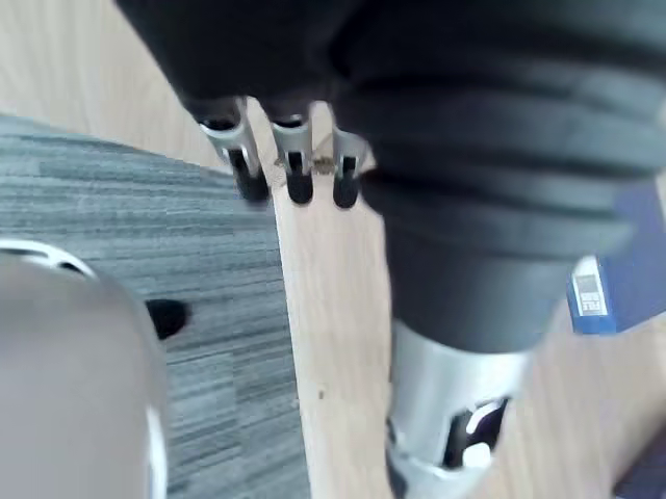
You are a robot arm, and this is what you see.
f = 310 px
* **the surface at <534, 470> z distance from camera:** 10 in.
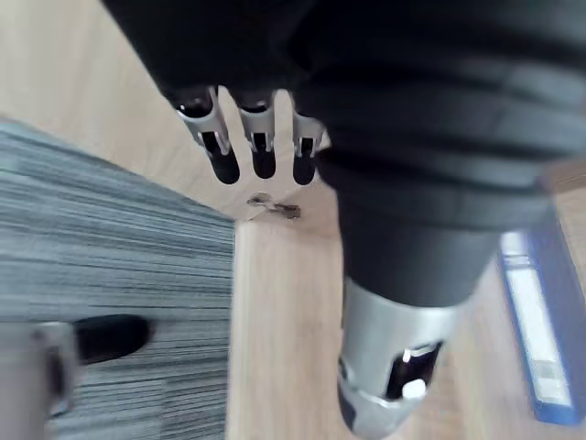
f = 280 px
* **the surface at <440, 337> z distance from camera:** 3 in.
